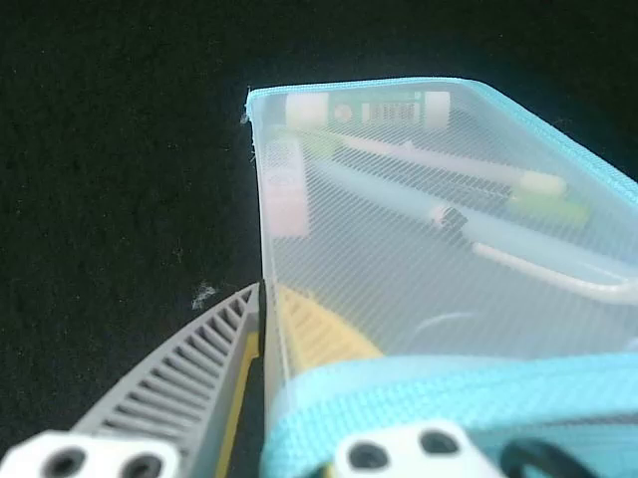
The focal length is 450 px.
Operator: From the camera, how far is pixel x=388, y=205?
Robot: 22.1 centimeters.
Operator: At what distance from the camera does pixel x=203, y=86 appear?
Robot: 27.2 centimeters.
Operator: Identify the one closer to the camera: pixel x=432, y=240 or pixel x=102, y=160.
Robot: Pixel x=432, y=240.
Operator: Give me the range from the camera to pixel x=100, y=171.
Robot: 26.4 centimeters.
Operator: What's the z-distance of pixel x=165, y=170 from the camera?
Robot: 26.4 centimeters.
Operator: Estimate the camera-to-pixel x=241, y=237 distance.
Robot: 25.8 centimeters.
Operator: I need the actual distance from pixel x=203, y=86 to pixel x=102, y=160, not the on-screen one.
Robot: 7.4 centimeters.
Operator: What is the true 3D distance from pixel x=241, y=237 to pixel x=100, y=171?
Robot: 9.1 centimeters.
